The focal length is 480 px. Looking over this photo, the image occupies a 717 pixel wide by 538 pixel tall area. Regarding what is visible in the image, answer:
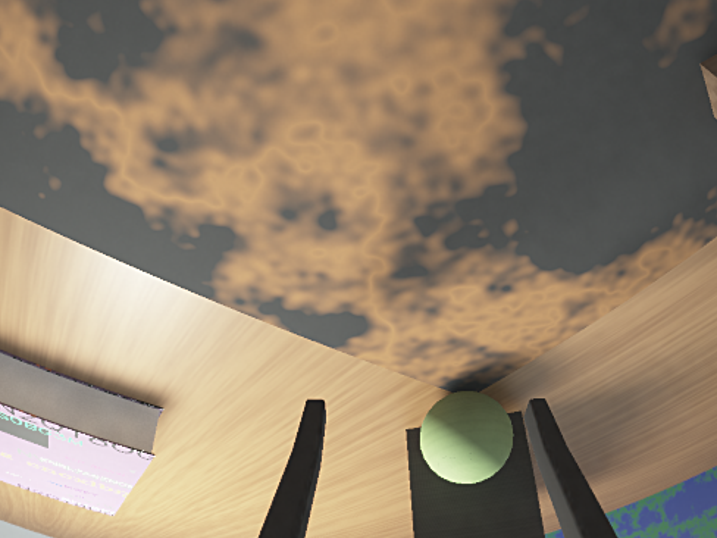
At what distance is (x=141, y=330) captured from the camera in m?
0.177

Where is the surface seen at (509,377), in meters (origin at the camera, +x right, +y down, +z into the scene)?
(0.069, 0.049, 0.209)

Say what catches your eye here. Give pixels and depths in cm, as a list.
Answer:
- book (37,422): 18.8 cm
- block (476,524): 20.2 cm
- ball (466,437): 18.5 cm

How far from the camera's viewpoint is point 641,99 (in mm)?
107

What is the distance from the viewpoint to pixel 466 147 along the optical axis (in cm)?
12.0

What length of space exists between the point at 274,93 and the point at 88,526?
65.8 centimetres

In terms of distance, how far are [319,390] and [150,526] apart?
1.360 ft

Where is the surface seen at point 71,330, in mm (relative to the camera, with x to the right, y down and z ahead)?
(-122, 25, 178)

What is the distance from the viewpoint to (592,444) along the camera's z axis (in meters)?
0.286

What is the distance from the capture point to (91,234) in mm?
139

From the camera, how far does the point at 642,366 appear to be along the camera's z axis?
0.688ft

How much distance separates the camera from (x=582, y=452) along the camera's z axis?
0.967 feet

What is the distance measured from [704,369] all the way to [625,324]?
0.317 feet

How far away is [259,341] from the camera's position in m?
0.183
